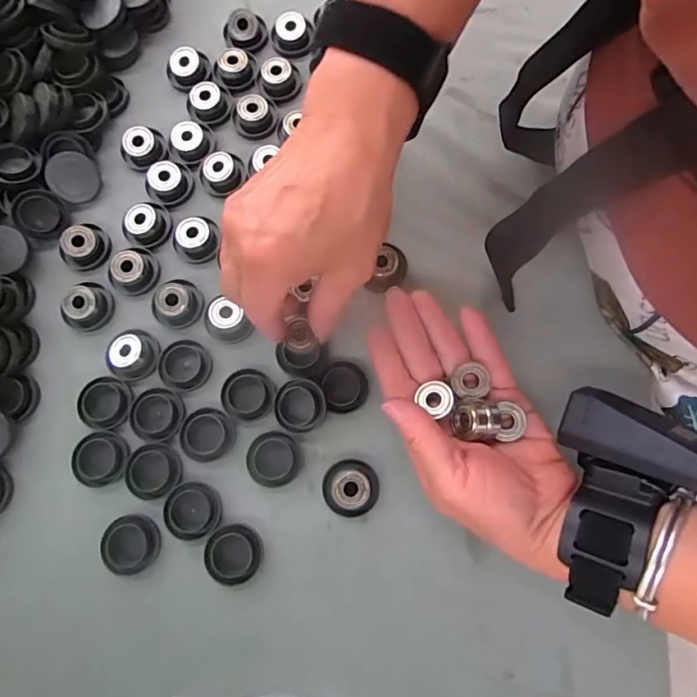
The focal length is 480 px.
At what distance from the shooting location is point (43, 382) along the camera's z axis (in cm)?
30.6

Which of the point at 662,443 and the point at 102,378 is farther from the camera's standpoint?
the point at 102,378

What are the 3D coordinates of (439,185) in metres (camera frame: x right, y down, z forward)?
(0.062, -0.110, 0.327)

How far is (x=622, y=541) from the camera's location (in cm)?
22.0

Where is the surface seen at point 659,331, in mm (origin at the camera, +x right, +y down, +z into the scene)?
(163, -9, 254)

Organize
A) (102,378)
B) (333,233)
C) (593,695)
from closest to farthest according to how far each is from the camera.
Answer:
(333,233), (593,695), (102,378)

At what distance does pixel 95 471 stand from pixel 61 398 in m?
0.051

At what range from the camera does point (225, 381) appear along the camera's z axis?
30.4cm

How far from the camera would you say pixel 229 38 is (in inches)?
14.13

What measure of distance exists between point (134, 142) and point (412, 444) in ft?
0.899

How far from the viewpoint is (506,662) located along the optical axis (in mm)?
264

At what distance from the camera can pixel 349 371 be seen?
296 mm

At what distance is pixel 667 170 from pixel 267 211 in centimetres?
17.9

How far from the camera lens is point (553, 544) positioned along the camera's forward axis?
23.8 cm

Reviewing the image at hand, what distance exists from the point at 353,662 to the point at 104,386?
0.706ft

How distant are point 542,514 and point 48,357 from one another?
1.011 feet

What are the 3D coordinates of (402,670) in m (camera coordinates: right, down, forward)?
(0.029, 0.171, 0.257)

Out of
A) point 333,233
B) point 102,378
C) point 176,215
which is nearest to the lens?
point 333,233

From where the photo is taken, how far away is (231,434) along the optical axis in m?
0.296

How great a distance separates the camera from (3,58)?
0.335 metres

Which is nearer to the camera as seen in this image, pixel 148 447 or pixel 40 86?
pixel 148 447

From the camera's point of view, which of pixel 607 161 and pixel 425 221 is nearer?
pixel 607 161

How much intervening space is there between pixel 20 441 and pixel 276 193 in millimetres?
225
